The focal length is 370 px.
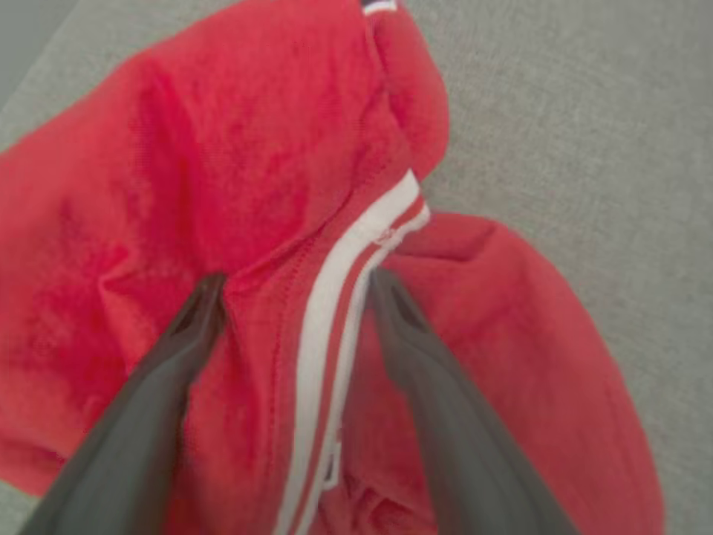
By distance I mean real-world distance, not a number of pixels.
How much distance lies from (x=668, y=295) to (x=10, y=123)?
0.271 meters

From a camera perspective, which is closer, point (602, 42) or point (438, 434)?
point (438, 434)

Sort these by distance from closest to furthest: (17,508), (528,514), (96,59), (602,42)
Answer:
(528,514) < (17,508) < (96,59) < (602,42)

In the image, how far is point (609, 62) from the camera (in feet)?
0.519

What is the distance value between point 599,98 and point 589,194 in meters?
0.043

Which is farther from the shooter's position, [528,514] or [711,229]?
[711,229]

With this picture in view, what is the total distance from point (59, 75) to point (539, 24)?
209 millimetres

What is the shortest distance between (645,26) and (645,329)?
0.136 metres

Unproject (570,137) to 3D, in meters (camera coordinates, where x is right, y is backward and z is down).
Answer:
(0.083, -0.149, -0.051)

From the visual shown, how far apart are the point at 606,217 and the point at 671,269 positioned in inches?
1.20

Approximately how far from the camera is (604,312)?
0.139 meters

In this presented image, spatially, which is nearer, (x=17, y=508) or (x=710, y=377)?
(x=17, y=508)

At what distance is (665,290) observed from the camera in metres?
0.143

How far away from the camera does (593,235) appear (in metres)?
0.143

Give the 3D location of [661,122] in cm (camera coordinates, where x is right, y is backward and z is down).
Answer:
(12.5, -15.6, -5.9)

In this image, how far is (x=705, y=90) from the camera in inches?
6.41

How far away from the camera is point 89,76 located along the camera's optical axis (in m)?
0.137

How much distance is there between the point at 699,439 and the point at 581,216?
0.289ft

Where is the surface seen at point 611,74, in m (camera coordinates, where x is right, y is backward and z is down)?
(0.107, -0.157, -0.081)

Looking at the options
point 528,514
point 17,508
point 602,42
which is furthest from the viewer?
point 602,42

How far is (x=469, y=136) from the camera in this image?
0.144m

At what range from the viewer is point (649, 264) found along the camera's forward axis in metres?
0.144

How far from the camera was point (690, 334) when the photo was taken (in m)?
0.141
